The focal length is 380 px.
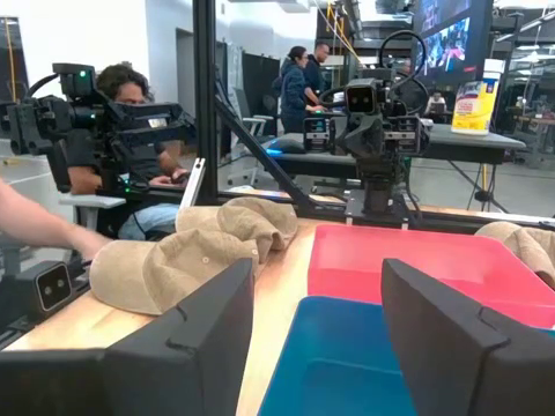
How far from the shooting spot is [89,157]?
854 millimetres

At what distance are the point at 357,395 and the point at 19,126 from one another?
775mm

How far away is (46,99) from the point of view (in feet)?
2.344

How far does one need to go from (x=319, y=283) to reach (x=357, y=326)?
7.0 cm

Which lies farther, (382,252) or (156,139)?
(156,139)

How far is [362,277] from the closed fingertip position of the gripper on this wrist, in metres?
0.299

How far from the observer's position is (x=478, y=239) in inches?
20.11

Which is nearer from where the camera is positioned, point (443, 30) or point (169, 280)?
point (169, 280)

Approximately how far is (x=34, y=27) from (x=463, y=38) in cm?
405.0

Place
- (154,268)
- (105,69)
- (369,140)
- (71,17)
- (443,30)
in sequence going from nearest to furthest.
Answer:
(154,268), (369,140), (443,30), (105,69), (71,17)

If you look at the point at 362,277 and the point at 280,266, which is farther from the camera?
the point at 280,266

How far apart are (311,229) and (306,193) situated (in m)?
0.168

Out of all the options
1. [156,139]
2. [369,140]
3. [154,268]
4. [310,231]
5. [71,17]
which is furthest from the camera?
[71,17]

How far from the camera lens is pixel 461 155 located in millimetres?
1009

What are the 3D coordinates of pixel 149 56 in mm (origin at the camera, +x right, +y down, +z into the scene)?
(-1434, -1712, 4243)

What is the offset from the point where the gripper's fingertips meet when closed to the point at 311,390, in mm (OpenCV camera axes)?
(17, 142, 221)

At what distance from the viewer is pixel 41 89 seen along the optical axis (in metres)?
0.828

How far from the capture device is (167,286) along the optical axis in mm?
422

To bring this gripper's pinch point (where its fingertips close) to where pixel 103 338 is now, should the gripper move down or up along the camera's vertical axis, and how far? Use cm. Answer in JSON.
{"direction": "down", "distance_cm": 12.0}

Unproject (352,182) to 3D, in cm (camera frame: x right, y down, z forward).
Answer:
(20.3, -7.0, 101.4)

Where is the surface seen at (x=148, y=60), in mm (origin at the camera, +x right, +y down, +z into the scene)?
(-1446, -1659, 4242)

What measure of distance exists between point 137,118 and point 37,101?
0.213 metres

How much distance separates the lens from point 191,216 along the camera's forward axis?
65.5 cm

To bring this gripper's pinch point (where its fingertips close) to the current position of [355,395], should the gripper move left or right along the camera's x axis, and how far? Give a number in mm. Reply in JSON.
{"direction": "right", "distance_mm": 55}

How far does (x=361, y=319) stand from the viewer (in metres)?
0.343

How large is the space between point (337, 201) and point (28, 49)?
13.330ft

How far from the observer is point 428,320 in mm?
78
